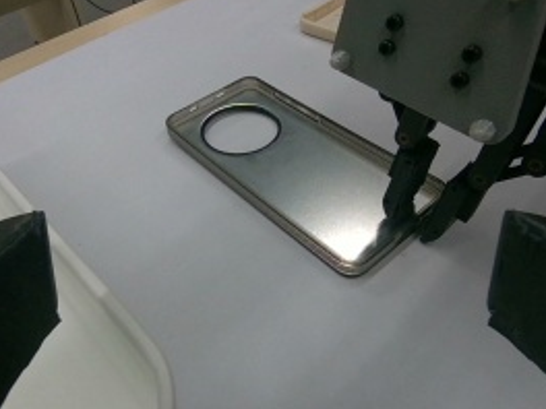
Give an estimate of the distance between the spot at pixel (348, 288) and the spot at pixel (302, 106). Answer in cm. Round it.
15cm or so.

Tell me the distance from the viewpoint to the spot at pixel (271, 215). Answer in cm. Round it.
Roughly 25cm from the viewpoint.

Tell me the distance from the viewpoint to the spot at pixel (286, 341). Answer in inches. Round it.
The depth is 8in.

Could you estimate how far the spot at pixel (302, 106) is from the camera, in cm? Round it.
The depth is 32cm.

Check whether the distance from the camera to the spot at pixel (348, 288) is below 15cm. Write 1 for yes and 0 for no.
0

